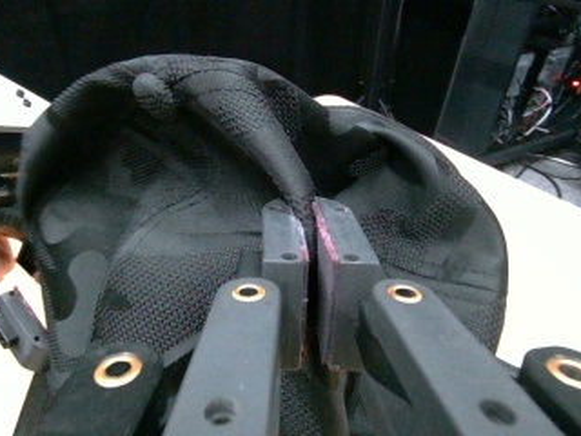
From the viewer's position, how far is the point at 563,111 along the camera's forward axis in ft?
6.91

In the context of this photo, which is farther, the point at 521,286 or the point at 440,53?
the point at 440,53

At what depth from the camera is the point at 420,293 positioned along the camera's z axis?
72 mm

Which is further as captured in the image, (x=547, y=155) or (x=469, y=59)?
(x=547, y=155)

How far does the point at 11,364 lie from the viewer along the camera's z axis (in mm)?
286

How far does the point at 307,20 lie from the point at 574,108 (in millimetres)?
1465

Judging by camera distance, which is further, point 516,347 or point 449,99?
point 449,99

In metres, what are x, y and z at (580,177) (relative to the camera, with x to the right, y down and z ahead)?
(1.381, -0.195, 1.940)

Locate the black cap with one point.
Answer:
(204,209)

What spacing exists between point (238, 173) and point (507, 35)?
68.32 inches

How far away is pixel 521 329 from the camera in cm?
31.0

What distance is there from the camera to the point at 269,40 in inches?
63.76

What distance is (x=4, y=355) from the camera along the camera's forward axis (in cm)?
29.2

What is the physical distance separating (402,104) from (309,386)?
6.890 feet

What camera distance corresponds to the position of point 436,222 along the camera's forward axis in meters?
0.12

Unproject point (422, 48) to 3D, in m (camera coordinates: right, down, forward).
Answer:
(0.601, -0.780, 1.825)

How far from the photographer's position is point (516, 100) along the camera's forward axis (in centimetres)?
188.4

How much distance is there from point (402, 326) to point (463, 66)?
1.83 meters
